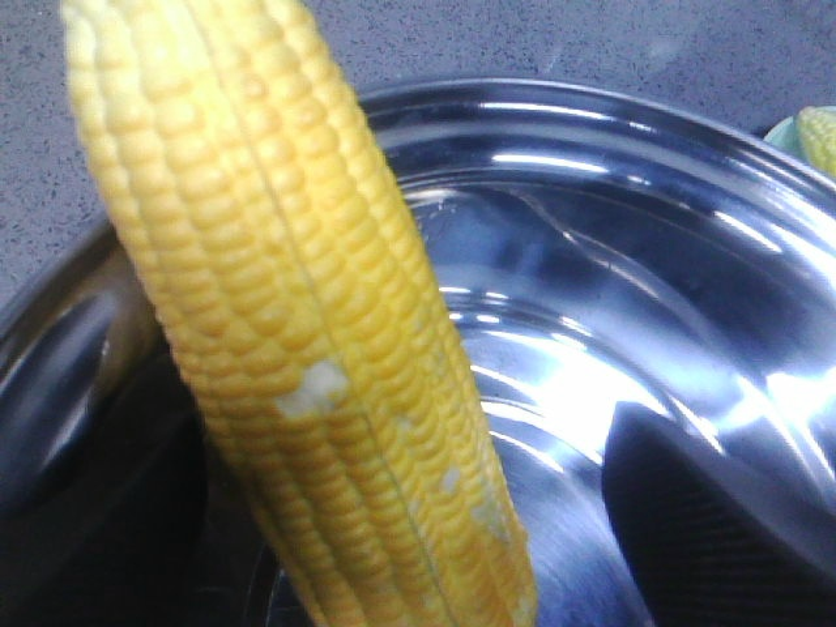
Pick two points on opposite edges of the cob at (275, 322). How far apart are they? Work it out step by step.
Real span ≈ 4.2 cm
Edge pixels: (179, 366), (425, 255)
Span in the image = √((425 − 179)² + (366 − 255)²) = 270 px
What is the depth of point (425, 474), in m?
0.102
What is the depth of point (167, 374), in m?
0.133
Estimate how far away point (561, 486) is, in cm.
18.9
